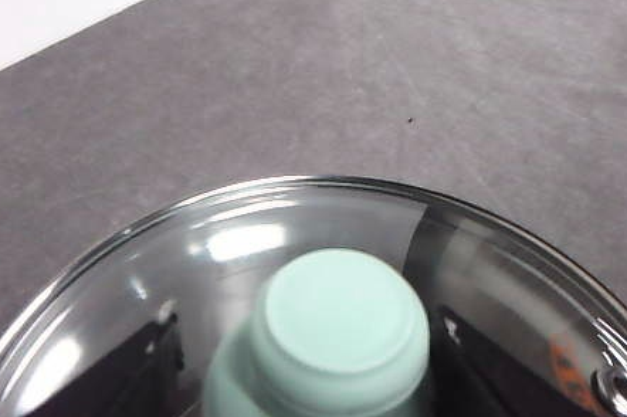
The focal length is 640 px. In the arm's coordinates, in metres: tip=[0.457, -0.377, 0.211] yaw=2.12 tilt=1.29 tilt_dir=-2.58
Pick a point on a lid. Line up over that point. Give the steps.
Lid: pixel (197, 261)
Going straight down, the gripper lands at: (311, 329)
Offset right in the picture ≈ -0.033 m
Offset up in the picture ≈ 0.048 m
Picture right, in the arm's axes = (cos(yaw), sin(yaw)) = (cos(2.12), sin(2.12)) = (-0.522, 0.853)
Picture up, in the arm's axes = (-sin(yaw), cos(yaw)) = (-0.853, -0.522)
Move = offset right · picture right + offset up · picture up = -0.033 · (-0.522, 0.853) + 0.048 · (-0.853, -0.522) = (-0.024, -0.053) m
New position = tip + move = (0.457, -0.377) + (-0.024, -0.053) = (0.433, -0.430) m
Length of the move = √((-0.024)² + (-0.053)²) = 0.058 m
Lined up before moving (within 0.02 m)? 0.058 ≥ 0.02, so no
